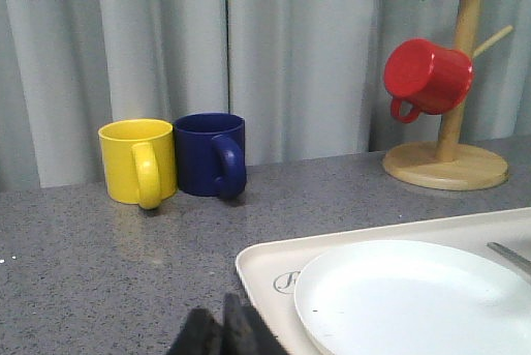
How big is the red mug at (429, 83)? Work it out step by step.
Real span ≈ 8.6 cm
Edge pixels: (420, 38), (436, 113)
Span in pixels = √((436 − 420)² + (113 − 38)²) = 77 px
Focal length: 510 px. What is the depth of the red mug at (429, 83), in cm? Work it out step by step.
Distance from the camera = focal length × real span / span in pixels = 510 × 8.6 / 77 = 57.0 cm
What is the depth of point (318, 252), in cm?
48.8
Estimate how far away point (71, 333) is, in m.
0.398
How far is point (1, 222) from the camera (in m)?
0.584
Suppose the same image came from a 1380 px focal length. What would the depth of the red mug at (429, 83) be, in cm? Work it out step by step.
Distance from the camera = focal length × real span / span in pixels = 1380 × 8.6 / 77 = 154.1 cm
